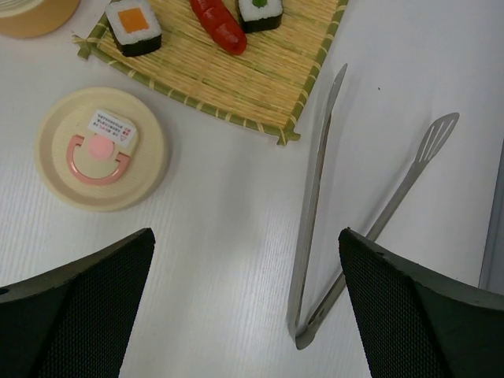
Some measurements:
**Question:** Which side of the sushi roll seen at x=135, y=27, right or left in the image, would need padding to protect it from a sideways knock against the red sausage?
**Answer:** right

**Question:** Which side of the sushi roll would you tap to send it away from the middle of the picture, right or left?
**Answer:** right

